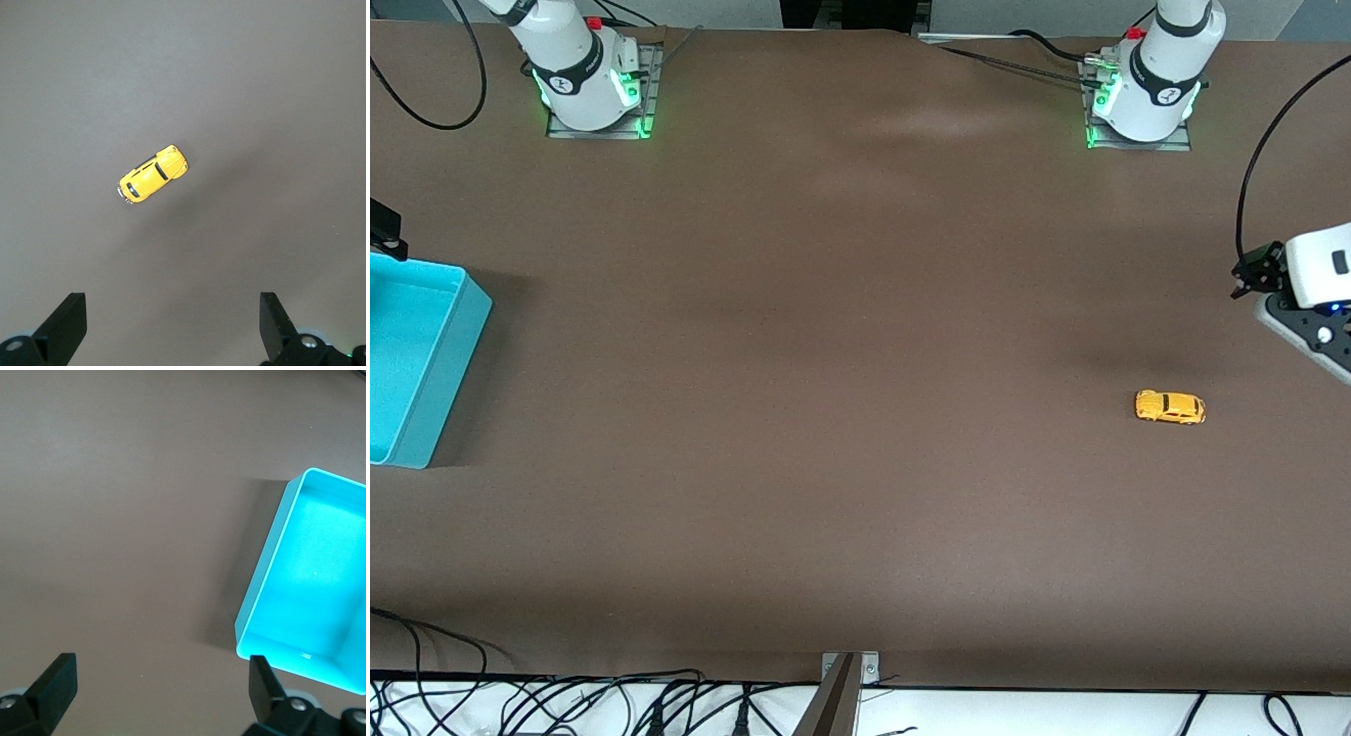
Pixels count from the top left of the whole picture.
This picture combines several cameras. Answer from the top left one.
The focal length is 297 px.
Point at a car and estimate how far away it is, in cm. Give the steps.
Position in the image: (152, 175)
Edge pixels: (121, 195), (183, 155)
Apparent span = √((183 - 121)² + (195 - 155)²) = 74 px
True span ≈ 11.3 cm
Distance from the camera = focal length × true span / apparent span = 297 × 11.3 / 74 = 45.4 cm
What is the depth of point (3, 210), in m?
0.45
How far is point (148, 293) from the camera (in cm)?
50.1
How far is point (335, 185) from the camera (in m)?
0.49
